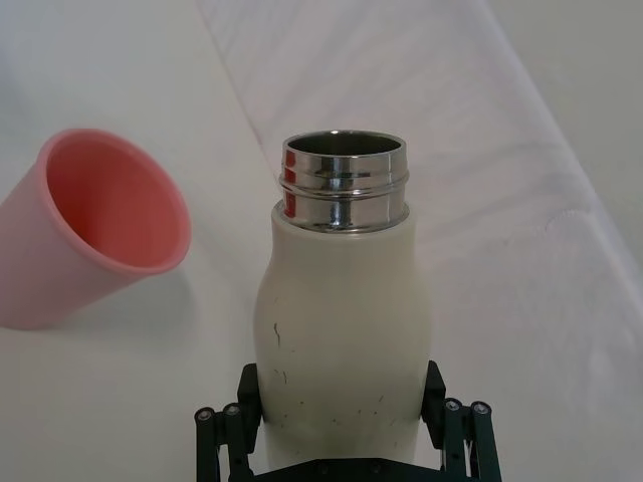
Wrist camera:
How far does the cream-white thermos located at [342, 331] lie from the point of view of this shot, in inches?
5
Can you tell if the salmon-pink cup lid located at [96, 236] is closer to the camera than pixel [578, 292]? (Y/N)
Y
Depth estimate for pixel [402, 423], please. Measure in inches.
6
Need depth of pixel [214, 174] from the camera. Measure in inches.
15
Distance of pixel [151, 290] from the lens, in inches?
10
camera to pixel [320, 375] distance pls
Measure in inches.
5
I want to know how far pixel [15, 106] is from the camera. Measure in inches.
9
